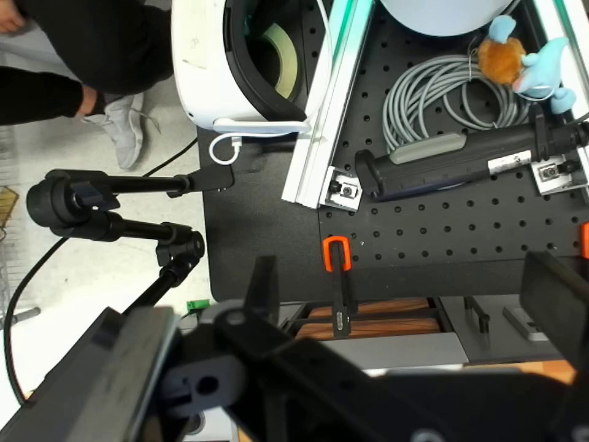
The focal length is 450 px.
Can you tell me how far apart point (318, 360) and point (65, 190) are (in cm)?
37.9

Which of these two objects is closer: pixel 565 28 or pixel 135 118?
pixel 565 28

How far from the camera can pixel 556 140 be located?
1.349 ft

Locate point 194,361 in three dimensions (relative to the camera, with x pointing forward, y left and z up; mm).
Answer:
(110, 24, -34)

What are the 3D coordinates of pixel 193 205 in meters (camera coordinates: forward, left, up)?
(1.498, 0.327, 0.051)

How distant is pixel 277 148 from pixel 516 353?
1.584ft

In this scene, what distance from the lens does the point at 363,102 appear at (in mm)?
506

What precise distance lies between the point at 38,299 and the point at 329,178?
151.5 centimetres

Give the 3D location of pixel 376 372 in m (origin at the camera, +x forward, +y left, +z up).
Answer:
(0.696, -0.128, -0.237)

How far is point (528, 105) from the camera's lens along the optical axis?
0.442 metres

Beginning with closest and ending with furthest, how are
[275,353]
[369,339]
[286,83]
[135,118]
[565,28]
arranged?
[275,353], [565,28], [286,83], [369,339], [135,118]

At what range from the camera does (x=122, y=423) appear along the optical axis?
0.269 feet

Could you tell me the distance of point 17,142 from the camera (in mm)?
1636

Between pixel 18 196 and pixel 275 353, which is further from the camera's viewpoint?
pixel 18 196

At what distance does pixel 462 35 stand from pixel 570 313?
1.370ft

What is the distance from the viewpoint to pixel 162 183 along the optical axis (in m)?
0.522

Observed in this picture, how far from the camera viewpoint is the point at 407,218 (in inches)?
19.76

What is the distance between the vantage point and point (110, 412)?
0.279 feet

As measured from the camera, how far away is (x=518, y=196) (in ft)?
1.538

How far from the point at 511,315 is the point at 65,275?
143.0 centimetres

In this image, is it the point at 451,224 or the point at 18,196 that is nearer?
the point at 451,224

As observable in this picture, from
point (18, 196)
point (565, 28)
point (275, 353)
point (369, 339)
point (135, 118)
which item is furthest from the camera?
point (18, 196)

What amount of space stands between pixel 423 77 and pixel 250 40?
0.650 feet
